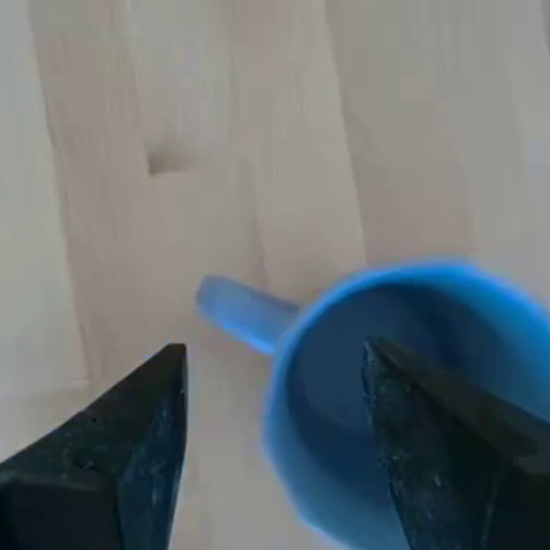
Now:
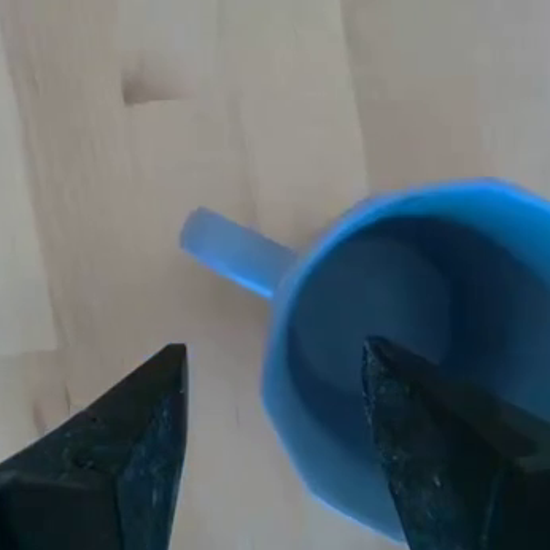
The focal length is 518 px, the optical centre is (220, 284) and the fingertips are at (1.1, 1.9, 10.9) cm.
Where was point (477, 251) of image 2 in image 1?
[455, 316]
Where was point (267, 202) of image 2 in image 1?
[274, 262]
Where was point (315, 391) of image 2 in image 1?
[314, 430]
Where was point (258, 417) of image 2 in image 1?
[259, 456]
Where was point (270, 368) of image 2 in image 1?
[272, 410]
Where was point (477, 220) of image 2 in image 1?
[447, 293]
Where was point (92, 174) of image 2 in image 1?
[120, 233]
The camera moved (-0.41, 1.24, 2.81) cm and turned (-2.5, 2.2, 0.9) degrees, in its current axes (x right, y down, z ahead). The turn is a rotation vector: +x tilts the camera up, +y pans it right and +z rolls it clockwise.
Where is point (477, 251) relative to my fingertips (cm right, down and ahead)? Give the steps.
Same point in image 1: (455, 316)
Lens distortion: small
Corrected for the turn = (455, 316) rotated by (2.5, -2.2, -0.9) degrees = (431, 290)
Disparity in x = 431 − 477 = -46 px
Pixels from centre = 431 − 220 = 211 px
Depth = (focal length × move right − pixels from centre × move ahead) / disparity = (518 × (-0.41) − 211 × 2.81) / (-46) = (-212.38 − 592.91) / (-46) = -805.29 / (-46) = 17.5 cm
Right of the camera = (x − centre x) × depth / focal length = (477 − 220) × 17.5 / 518 = 8.7 cm
Down from the camera = (y − centre y) × depth / focal length = (251 − 284) × 17.5 / 518 = -1.1 cm
Offset = (right, down, depth) − fingertips = (8.7, -1.1, 17.5) − (1.1, 1.9, 10.9) = (7.6, -3.0, 6.6) cm
Between the fingers? no
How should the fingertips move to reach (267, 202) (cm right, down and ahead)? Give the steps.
Same point in image 1: (274, 262)
Lens distortion: small
Corrected for the turn = (274, 262) rotated by (2.5, -2.2, -0.9) degrees = (254, 239)
Disparity in y = 239 − 202 = 37 px
Pixels from centre = 239 − 284 = -45 px
Depth = (focal length × move down − pixels from centre × move ahead) / disparity = (518 × 1.24 − (-45) × 2.81) / 37 = (642.32 − (-126.45)) / 37 = 768.77 / 37 = 20.8 cm
Right of the camera = (x − centre x) × depth / focal length = (267 − 220) × 20.8 / 518 = 1.9 cm
Down from the camera = (y − centre y) × depth / focal length = (202 − 284) × 20.8 / 518 = -3.3 cm
Offset = (right, down, depth) − fingertips = (1.9, -3.3, 20.8) − (1.1, 1.9, 10.9) = (0.8, -5.2, 9.9) cm
Between the fingers? no
